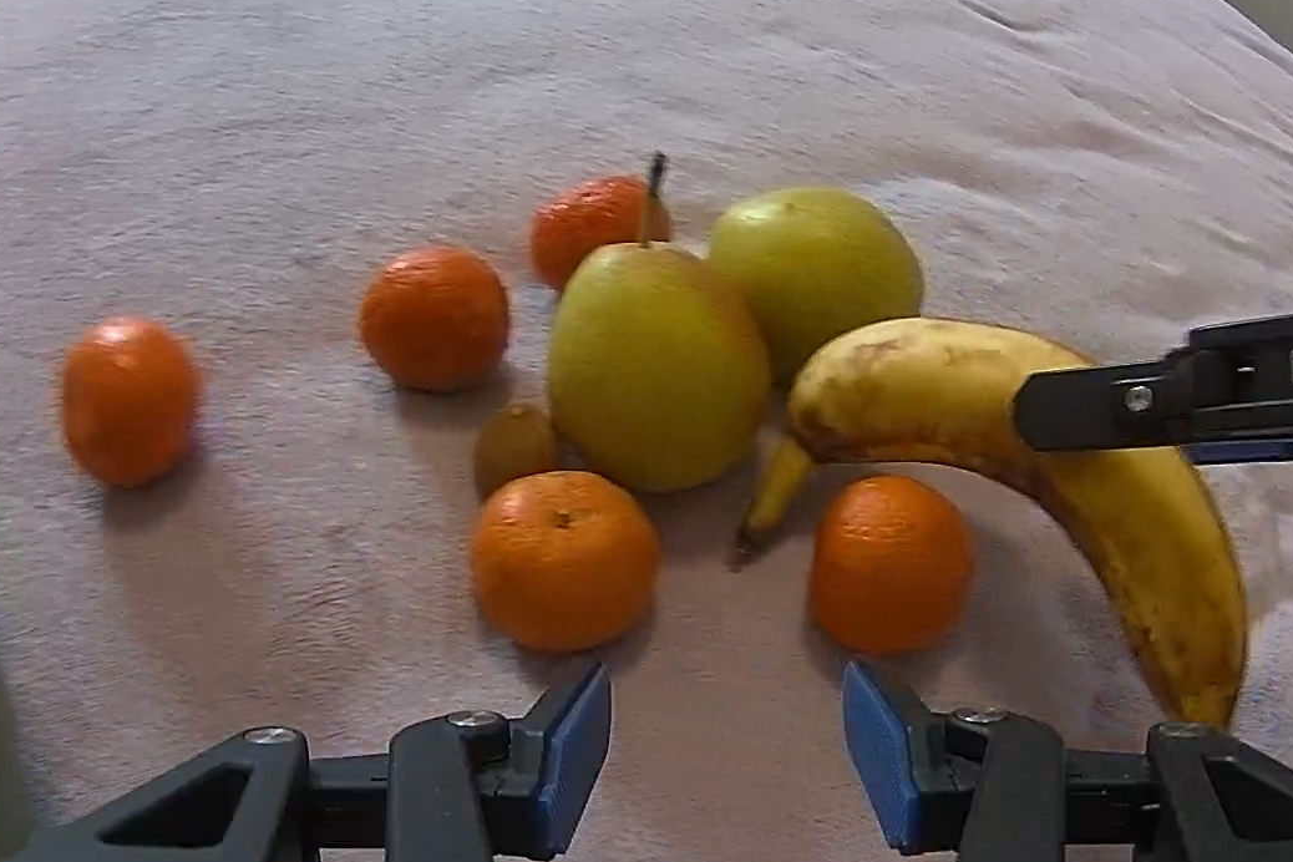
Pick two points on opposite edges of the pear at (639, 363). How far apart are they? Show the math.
True size ~ 6.2 cm
Endpoints: (551, 334), (767, 406)
Size in pixels = sqrt((767 - 551)**2 + (406 - 334)**2) = 228 px
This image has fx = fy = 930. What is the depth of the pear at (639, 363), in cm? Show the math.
Depth = focal length * true size / size in pixels = 930 * 6.2 / 228 = 25.3 cm
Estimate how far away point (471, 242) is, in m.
0.311
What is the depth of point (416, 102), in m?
0.352
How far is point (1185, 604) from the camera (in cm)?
18.6
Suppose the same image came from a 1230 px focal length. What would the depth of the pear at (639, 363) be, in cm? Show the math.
Depth = focal length * true size / size in pixels = 1230 * 6.2 / 228 = 33.4 cm
